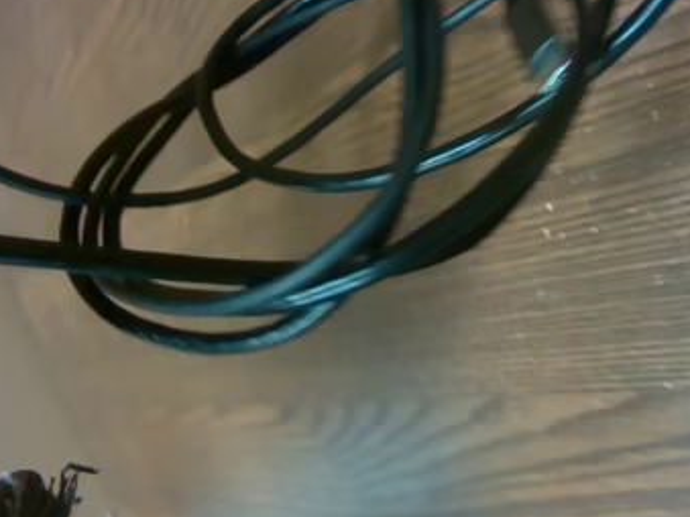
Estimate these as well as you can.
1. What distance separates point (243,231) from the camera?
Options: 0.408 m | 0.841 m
0.408 m
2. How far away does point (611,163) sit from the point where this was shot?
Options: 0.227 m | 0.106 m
0.227 m
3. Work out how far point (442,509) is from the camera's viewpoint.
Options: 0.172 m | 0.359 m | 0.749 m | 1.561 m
0.359 m
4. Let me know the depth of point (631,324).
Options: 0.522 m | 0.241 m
0.241 m
